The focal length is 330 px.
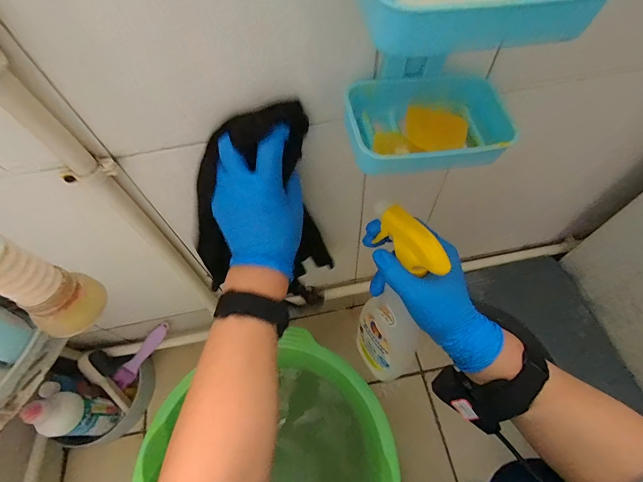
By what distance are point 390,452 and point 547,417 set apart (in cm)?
25.3

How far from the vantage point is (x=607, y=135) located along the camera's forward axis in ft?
1.558

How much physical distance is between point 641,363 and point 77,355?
0.990 meters

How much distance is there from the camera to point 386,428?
48.0 cm

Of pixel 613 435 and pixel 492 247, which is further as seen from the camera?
pixel 492 247

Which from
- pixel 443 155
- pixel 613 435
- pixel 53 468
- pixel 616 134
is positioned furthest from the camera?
pixel 53 468

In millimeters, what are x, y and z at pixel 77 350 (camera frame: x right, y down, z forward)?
(-475, 212, 640)

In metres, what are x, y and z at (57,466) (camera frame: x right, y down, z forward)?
(-0.513, 0.438, 0.640)

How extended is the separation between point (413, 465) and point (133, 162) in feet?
2.326

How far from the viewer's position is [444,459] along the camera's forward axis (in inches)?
25.21

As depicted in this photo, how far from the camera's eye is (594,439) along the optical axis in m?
0.275

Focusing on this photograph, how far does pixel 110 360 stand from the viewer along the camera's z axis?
2.177 ft

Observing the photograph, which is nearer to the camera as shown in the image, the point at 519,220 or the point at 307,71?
the point at 307,71

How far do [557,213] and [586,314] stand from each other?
197 millimetres

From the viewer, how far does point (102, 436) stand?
63.2 cm

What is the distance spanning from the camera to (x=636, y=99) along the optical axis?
1.318 feet

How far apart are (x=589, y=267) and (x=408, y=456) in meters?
0.495

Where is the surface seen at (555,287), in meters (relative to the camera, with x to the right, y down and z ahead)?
(0.438, 0.088, 0.616)

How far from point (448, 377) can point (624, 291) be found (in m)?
0.427

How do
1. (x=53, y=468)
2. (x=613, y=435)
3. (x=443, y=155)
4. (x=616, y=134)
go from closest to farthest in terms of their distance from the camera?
(x=443, y=155)
(x=613, y=435)
(x=616, y=134)
(x=53, y=468)

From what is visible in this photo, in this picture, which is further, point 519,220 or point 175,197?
point 519,220

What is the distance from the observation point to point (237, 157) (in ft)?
0.915

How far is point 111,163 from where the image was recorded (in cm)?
30.3
